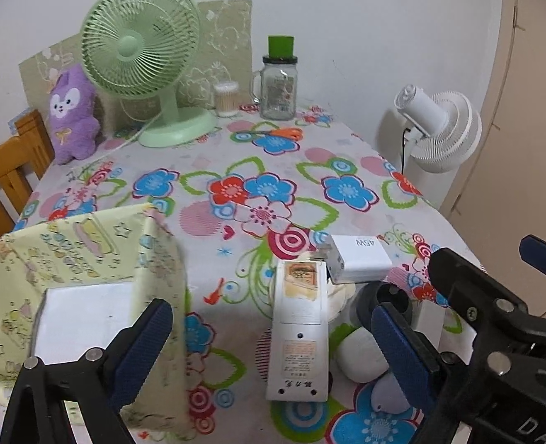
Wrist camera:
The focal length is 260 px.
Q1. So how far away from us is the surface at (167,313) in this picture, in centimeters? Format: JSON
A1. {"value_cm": 10.2}

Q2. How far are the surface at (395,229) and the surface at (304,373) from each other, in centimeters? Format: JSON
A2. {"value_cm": 21.6}

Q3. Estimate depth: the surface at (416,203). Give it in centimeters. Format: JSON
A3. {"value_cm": 33.7}

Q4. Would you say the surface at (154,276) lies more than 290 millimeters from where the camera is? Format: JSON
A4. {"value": false}

